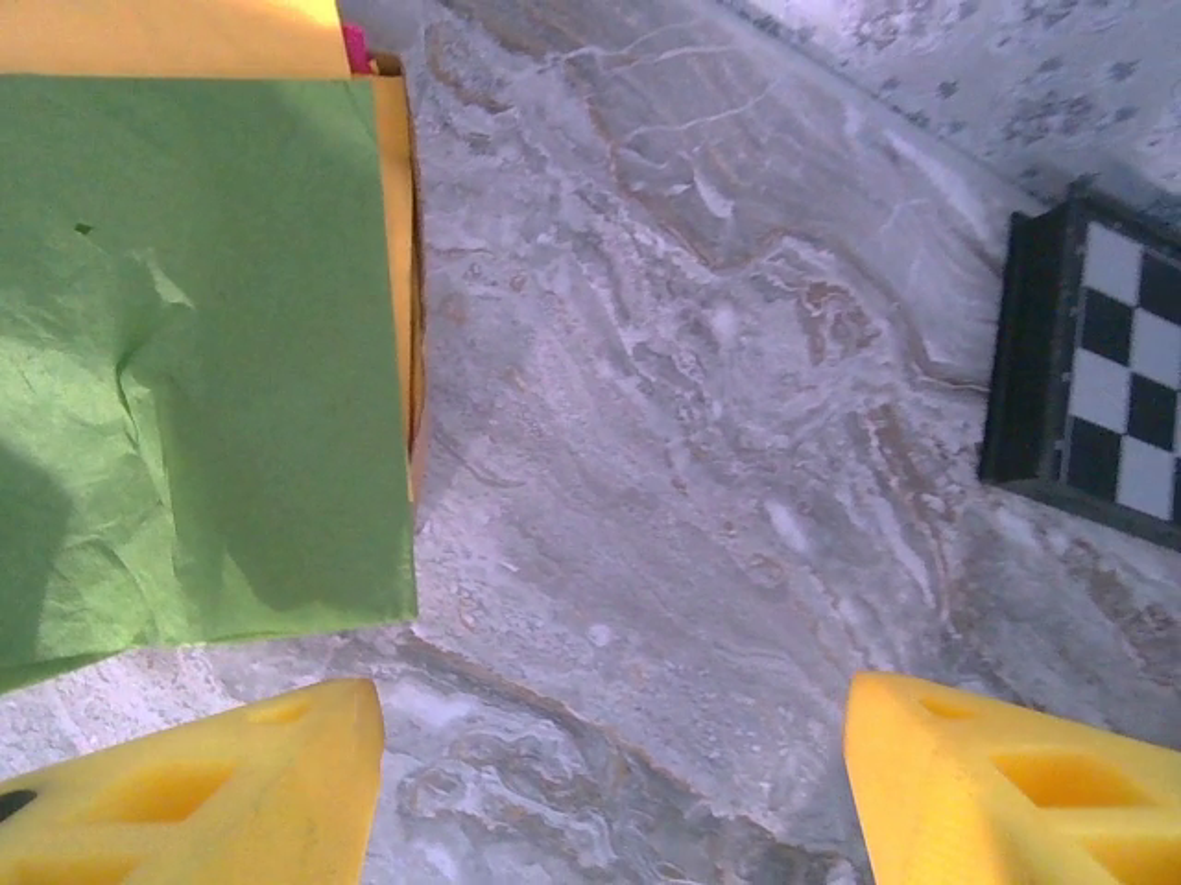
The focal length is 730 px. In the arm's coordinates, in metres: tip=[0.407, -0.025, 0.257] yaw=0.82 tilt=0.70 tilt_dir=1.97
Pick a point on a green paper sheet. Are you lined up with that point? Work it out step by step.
Green paper sheet: at (185, 369)
Spot straight below the gripper: (432, 617)
Error right in the picture ≈ -0.088 m
Error up in the picture ≈ 0.082 m
Picture right, in the arm's axes = (cos(yaw), sin(yaw)) = (cos(0.82), sin(0.82)) = (0.682, 0.731)
Picture up, in the arm's axes = (-sin(yaw), cos(yaw)) = (-0.731, 0.682)
Move = error right * picture right + error up * picture up = -0.088 * (0.682, 0.731) + 0.082 * (-0.731, 0.682) = (-0.120, -0.008) m
Goal = tip + move = (0.407, -0.025) + (-0.120, -0.008) = (0.287, -0.033) m
Distance to move = sqrt((-0.120)^2 + (-0.008)^2) = 0.120 m
Lined up (within 0.02 m)? 0.120 >= 0.02, so no
